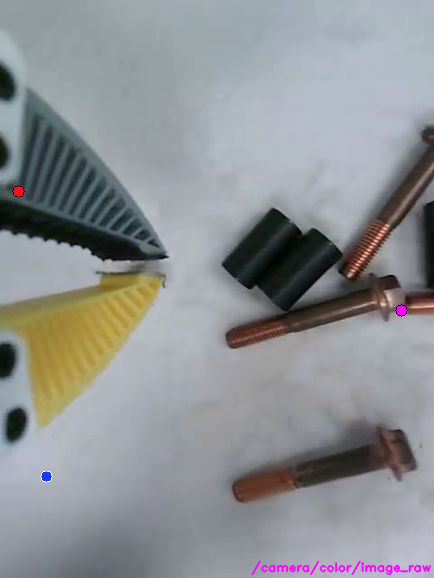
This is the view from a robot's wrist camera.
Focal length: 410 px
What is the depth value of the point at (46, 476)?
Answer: ~21.1 centimetres
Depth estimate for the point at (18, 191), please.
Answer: ~7.4 centimetres
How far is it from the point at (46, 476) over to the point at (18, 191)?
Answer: ~18.6 centimetres
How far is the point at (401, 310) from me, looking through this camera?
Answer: ~17.7 centimetres
